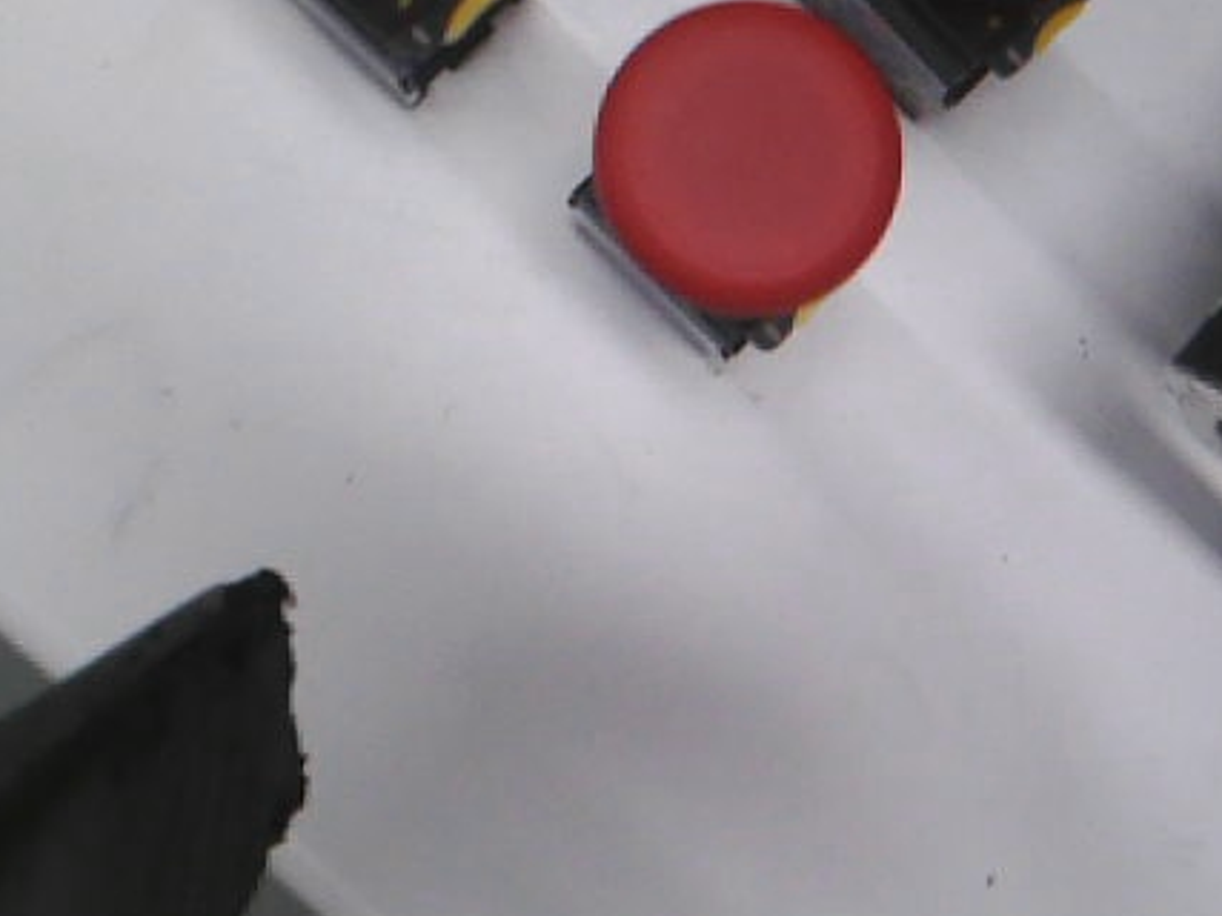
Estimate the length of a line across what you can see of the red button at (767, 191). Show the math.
Real size ≈ 3.9 cm
Opposite edges: (632, 50), (850, 277)
Size in the image = sqrt((850 - 632)^2 + (277 - 50)^2) = 315 px
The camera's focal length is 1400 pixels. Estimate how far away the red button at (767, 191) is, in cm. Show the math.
Distance from the camera = focal length * real size / size in the image = 1400 * 3.9 / 315 = 17.3 cm
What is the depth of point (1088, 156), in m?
0.255
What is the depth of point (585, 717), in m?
0.234
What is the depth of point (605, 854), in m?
0.233
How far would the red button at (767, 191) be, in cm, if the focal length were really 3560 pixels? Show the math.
Distance from the camera = focal length * real size / size in the image = 3560 * 3.9 / 315 = 44.1 cm
